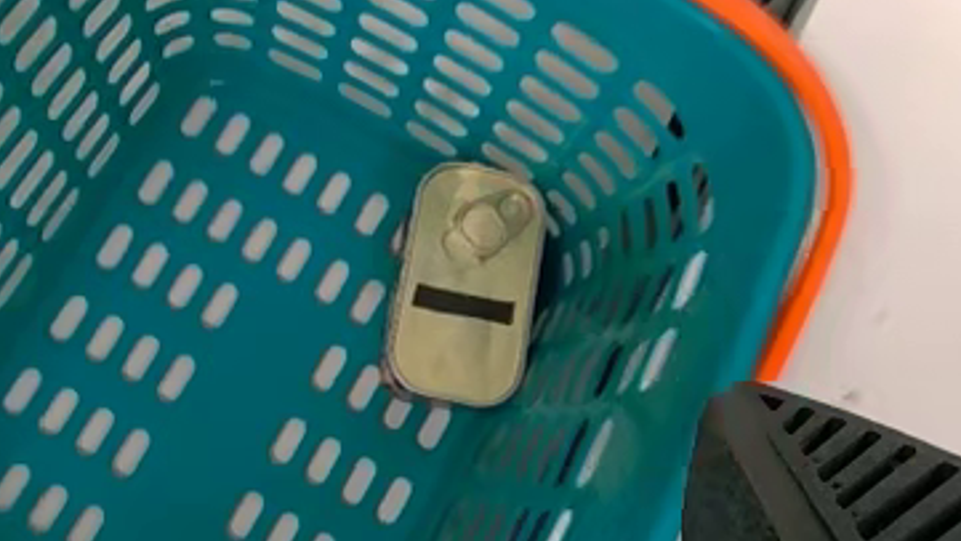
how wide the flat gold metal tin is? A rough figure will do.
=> roughly 2 in
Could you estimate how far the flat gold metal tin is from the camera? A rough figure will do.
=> roughly 17 in
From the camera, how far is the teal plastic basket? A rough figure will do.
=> roughly 13 in
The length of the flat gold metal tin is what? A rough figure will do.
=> roughly 4 in
